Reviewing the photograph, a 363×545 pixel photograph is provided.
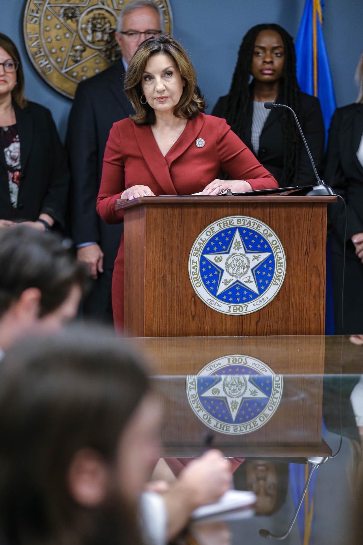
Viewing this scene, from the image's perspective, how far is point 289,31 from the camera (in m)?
9.72

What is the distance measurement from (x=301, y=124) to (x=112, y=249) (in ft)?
4.24

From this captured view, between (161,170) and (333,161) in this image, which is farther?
(333,161)

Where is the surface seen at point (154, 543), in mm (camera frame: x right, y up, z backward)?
(-27, -271, -1478)

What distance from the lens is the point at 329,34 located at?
32.2 feet

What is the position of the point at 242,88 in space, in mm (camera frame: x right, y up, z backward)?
(352, 1071, -8606)

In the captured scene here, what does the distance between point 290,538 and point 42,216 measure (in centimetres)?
628

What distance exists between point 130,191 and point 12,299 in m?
3.03

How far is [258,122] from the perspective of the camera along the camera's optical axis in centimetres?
840

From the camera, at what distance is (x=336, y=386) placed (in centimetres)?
356

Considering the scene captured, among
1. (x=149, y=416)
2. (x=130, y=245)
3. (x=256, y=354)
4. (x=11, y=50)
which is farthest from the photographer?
(x=11, y=50)

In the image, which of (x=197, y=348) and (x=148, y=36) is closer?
(x=197, y=348)

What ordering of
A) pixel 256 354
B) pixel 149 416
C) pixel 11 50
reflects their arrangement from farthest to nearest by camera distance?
pixel 11 50 > pixel 256 354 > pixel 149 416

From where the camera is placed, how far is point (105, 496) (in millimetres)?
1251

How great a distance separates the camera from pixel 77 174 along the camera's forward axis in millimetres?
8485

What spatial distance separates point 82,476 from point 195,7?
8616 mm

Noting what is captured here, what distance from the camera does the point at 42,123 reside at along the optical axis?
8329mm

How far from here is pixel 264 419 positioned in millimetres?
3019

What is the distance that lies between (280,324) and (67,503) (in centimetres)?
350

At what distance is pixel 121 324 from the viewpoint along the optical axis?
5.70m

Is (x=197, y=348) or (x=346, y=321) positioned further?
(x=346, y=321)

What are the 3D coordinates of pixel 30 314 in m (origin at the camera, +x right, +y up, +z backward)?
(-0.23, -0.06, -2.24)

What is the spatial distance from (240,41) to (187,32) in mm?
365
